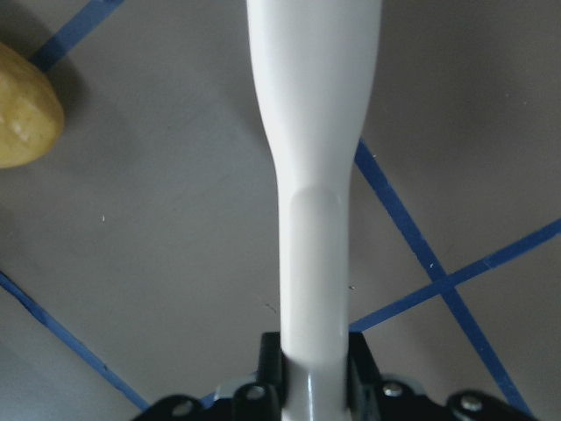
> Depth of the spot at pixel x=338, y=117 from the viewer, in centimeters? Round it. Return JSON.
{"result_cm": 12}
> Which has the larger distance to the camera, the spot at pixel x=363, y=142 or the spot at pixel x=202, y=381? Return JSON.
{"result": "spot at pixel x=202, y=381"}
> how far away is the spot at pixel x=247, y=138 from the camera in this shot
Answer in centimeters. Round it. Return JSON.
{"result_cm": 22}
> What distance is the spot at pixel x=202, y=173 from the camera at, in centimeters? Round it. Return JSON.
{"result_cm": 23}
> How far back from the lens is the spot at pixel x=204, y=50, in centimeters? Round it. Return JSON.
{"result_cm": 20}
> How far does the spot at pixel x=255, y=134 lie from the point of view of this shot, in centimeters? Round it. Return JSON.
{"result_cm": 22}
> Please determine how far apart the spot at pixel x=202, y=173 and the spot at pixel x=204, y=50 are. Answer in centimeters. Round it. Return JSON.
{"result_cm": 7}
> Tell me how far it is between the spot at pixel x=363, y=142 and the spot at pixel x=255, y=134. Answer in centimeters. Round it. Return JSON.
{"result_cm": 6}
